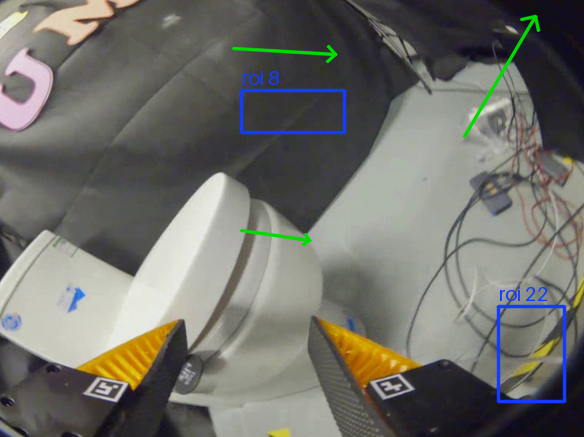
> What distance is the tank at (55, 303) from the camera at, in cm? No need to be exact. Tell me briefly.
Seen from the camera, the tank at (55, 303) lies at a depth of 30 centimetres.
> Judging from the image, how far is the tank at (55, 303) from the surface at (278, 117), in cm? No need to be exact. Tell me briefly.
A string stretched from the tank at (55, 303) to the surface at (278, 117) would measure 76 centimetres.
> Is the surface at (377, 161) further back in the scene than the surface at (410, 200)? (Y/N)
Y
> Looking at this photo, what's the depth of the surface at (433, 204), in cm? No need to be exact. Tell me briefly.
The z-distance from the camera to the surface at (433, 204) is 52 centimetres.
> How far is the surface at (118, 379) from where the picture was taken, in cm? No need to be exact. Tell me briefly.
The distance between the lens and the surface at (118, 379) is 6 centimetres.
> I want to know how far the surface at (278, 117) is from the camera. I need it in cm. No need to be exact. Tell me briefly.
The depth of the surface at (278, 117) is 66 centimetres.
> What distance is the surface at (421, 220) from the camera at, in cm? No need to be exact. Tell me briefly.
The camera sees the surface at (421, 220) at a depth of 52 centimetres.
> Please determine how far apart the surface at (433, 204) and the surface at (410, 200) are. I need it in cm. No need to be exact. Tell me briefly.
A string stretched from the surface at (433, 204) to the surface at (410, 200) would measure 7 centimetres.
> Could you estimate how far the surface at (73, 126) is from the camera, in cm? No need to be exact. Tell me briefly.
The surface at (73, 126) is at a depth of 47 centimetres.
